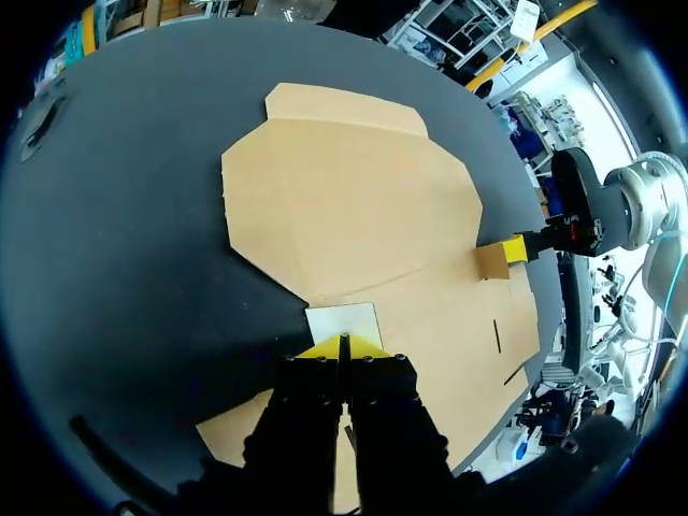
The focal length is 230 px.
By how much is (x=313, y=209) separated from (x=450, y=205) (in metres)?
0.144

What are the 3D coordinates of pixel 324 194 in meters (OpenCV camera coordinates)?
(-0.015, -0.039, 0.149)

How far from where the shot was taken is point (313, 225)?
0.458 feet

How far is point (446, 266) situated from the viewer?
18.5cm

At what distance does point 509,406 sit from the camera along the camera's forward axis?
197 mm

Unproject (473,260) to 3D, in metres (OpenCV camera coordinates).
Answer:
(0.130, 0.009, 0.206)

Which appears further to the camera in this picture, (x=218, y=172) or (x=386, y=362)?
(x=218, y=172)

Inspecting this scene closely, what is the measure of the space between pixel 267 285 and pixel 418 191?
0.150 m

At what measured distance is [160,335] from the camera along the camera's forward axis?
8.6 centimetres

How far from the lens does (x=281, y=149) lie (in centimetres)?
14.3

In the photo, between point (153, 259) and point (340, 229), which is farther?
point (340, 229)

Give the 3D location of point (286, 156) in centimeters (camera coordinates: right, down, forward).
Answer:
(-4.1, -6.6, 14.3)

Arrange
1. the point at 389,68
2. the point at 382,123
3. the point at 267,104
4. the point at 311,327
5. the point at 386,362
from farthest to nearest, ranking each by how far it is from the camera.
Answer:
the point at 389,68 → the point at 382,123 → the point at 267,104 → the point at 311,327 → the point at 386,362

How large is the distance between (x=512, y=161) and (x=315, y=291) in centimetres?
55.2

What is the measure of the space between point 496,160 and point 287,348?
44.6 centimetres

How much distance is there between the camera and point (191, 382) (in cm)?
8.6

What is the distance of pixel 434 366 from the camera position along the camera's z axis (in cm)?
15.4

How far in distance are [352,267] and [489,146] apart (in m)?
0.401

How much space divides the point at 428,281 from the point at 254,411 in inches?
6.00

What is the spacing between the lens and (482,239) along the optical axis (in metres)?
0.227

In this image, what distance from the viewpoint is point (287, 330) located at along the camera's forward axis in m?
0.119

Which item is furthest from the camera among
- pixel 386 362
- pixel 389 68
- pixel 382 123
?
pixel 389 68

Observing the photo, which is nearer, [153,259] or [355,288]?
[153,259]
